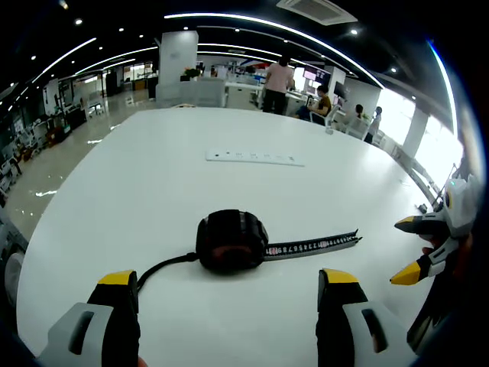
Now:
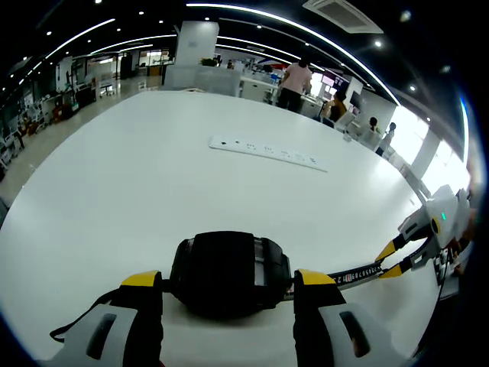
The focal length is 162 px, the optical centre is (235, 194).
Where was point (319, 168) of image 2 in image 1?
[299, 165]
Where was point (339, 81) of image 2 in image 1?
[321, 74]
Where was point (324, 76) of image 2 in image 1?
[305, 70]
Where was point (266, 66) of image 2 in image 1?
[248, 67]
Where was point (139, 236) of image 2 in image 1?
[165, 231]
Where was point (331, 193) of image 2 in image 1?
[309, 184]
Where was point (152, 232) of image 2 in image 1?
[174, 227]
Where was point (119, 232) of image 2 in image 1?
[149, 230]
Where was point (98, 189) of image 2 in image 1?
[124, 203]
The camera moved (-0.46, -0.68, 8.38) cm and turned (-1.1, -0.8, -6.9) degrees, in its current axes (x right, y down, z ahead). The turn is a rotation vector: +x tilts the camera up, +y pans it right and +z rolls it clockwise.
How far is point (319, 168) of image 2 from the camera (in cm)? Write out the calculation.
Match in image 1: (299, 165)
Lens distortion: too large to triangulate
Depth ≈ 36.7 cm
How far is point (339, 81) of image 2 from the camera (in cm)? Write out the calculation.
Match in image 1: (321, 74)
Lens distortion: too large to triangulate
Depth ≈ 273.8 cm
